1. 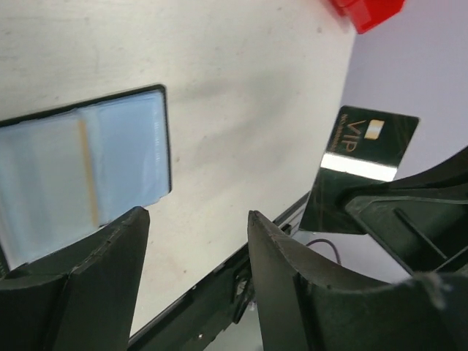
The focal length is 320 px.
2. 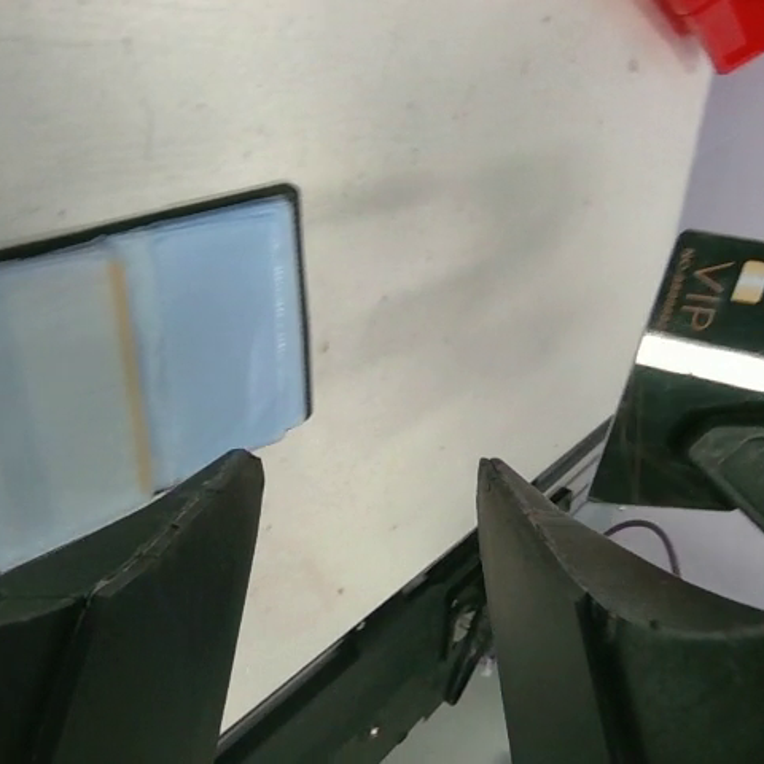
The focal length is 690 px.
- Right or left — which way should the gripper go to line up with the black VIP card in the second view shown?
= right
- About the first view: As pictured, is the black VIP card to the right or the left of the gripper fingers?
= right
